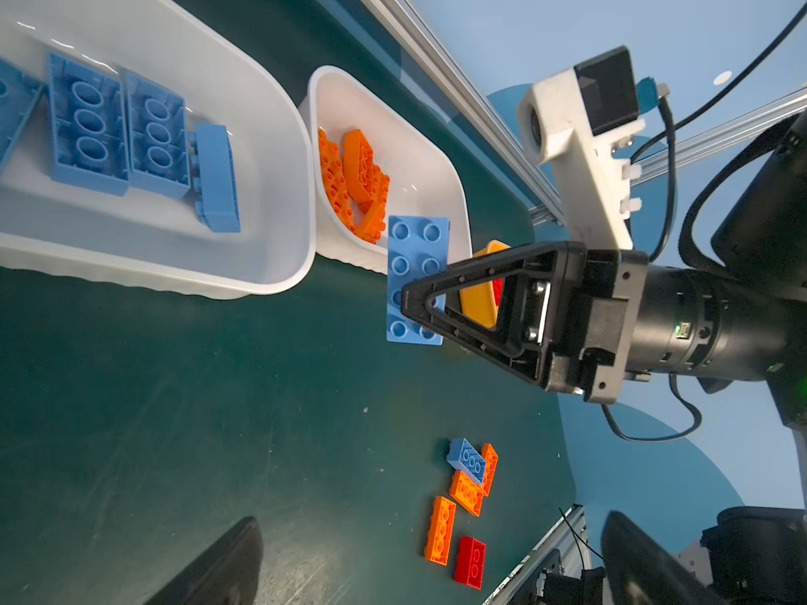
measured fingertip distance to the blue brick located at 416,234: 12.5 cm
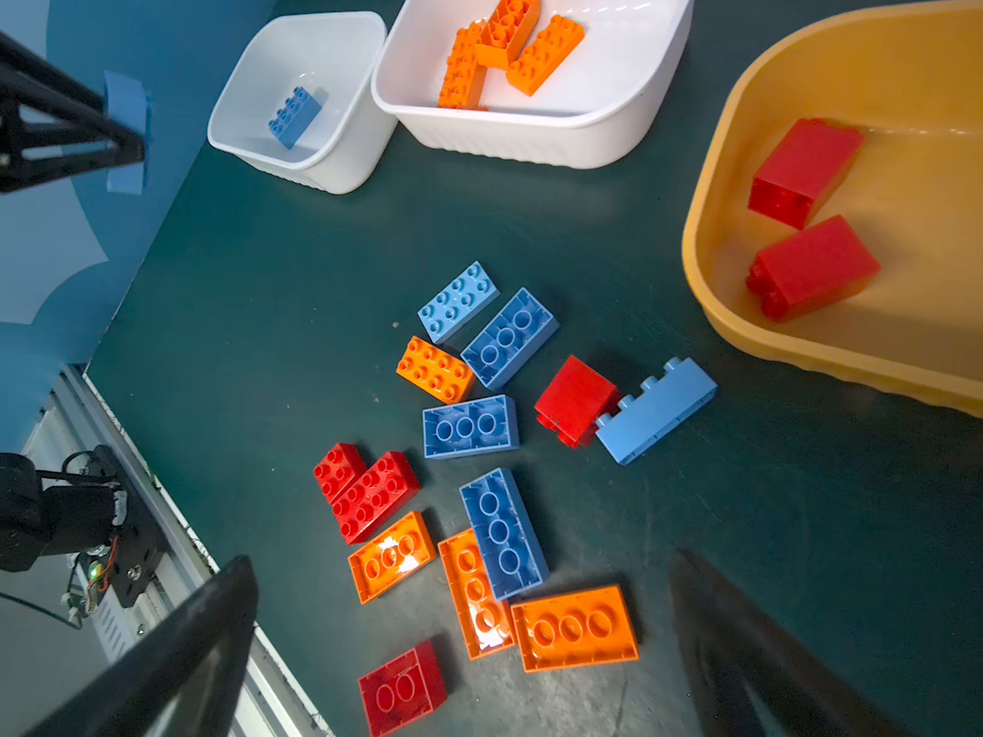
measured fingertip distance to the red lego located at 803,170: 27.7 cm
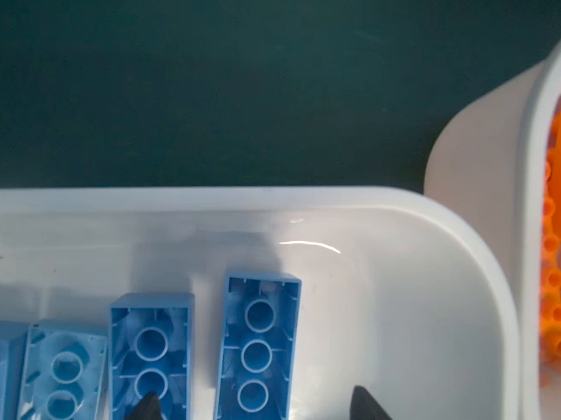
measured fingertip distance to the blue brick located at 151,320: 5.2 cm
